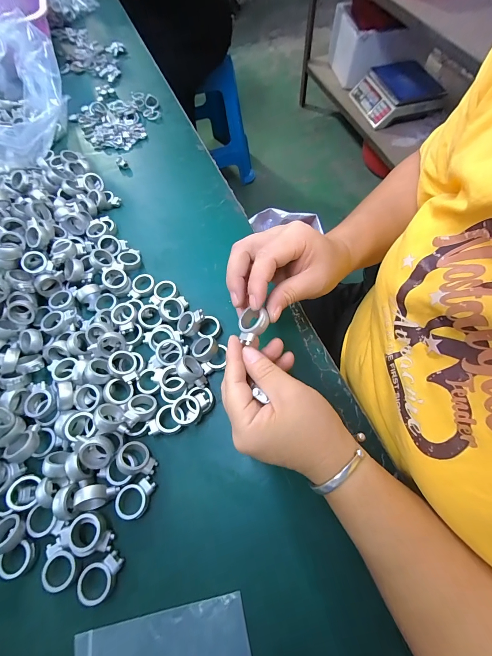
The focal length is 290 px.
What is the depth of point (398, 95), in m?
1.177
